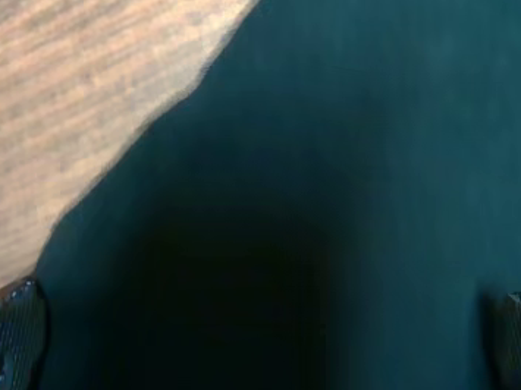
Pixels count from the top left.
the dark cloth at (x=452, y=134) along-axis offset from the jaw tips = 4 centimeters
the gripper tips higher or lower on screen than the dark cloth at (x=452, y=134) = lower
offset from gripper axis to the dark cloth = 5 centimeters to the right; 2 centimeters up
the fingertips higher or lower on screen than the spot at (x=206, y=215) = lower
